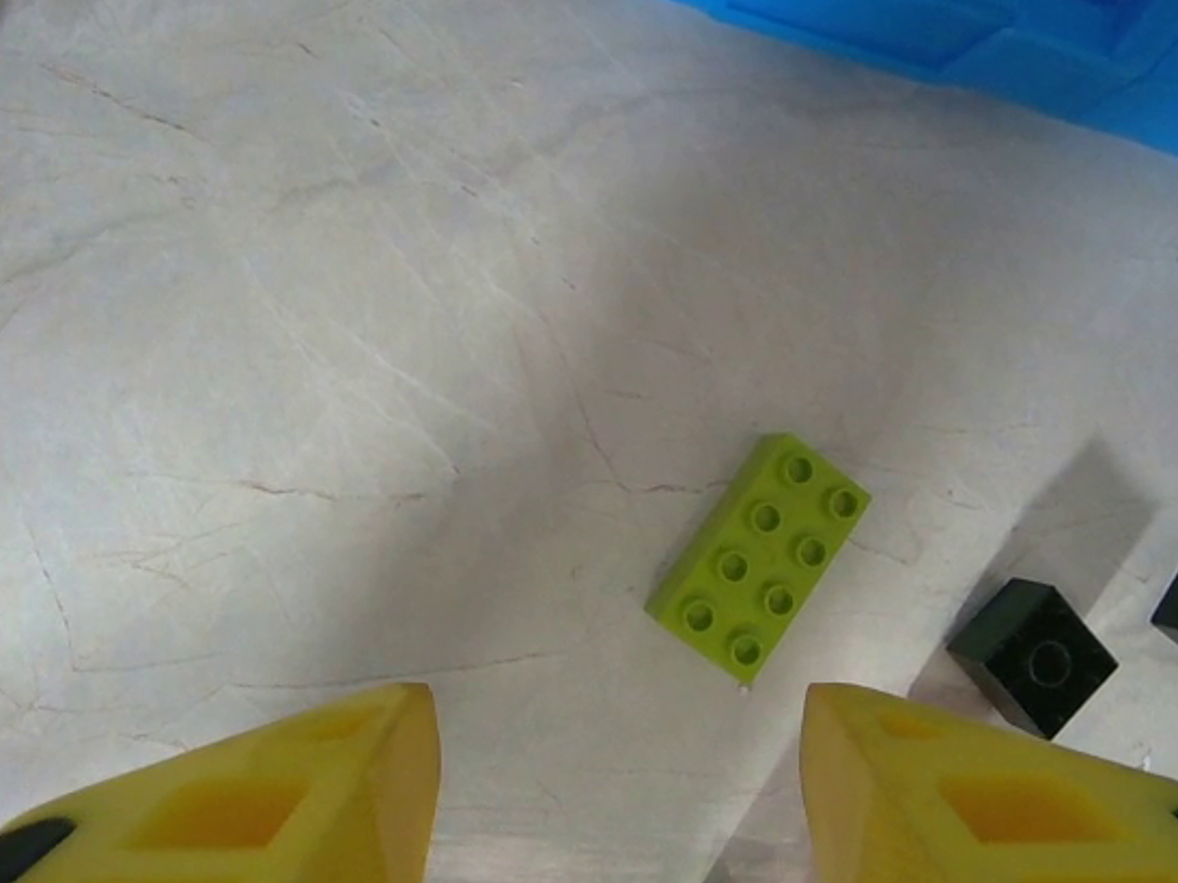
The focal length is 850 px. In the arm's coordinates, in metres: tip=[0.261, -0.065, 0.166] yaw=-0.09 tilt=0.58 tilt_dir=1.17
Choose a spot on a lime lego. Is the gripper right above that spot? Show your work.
Lime lego: pixel (761, 552)
Spot straight below the gripper: (512, 585)
Error right in the image ~ 0.066 m
Error up in the image ~ 0.008 m
Image right, in the arm's axes = (cos(yaw), sin(yaw)) = (cos(-0.09), sin(-0.09)) = (0.996, -0.090)
Image up, in the arm's axes = (-sin(yaw), cos(yaw)) = (0.090, 0.996)
Move = error right * image right + error up * image up = 0.066 * (0.996, -0.090) + 0.008 * (0.090, 0.996) = (0.066, 0.002) m
Goal = tip + move = (0.261, -0.065) + (0.066, 0.002) = (0.327, -0.063) m
Length of the move = sqrt(0.066**2 + 0.002**2) = 0.066 m
Lined up (within 0.02 m)? 0.066 >= 0.02, so no
